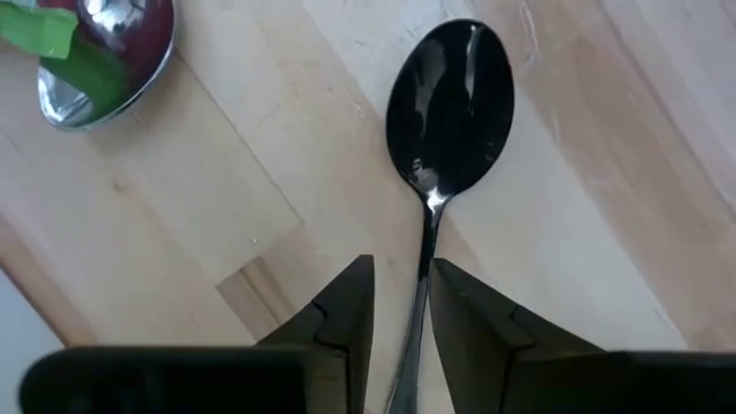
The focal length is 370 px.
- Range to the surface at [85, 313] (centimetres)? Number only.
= 14.7
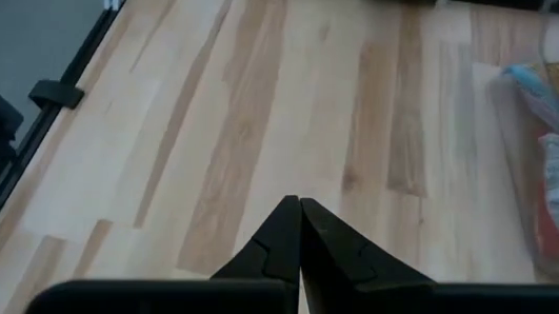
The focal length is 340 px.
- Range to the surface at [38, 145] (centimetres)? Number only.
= 35.8
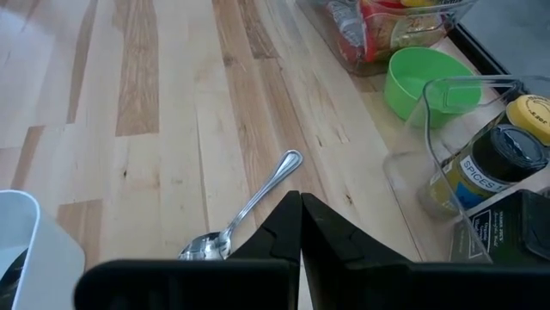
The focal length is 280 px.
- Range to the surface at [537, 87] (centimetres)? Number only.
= 28.2
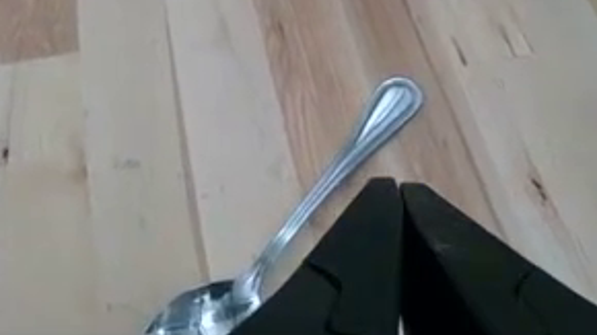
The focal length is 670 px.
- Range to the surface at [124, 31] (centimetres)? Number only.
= 33.1
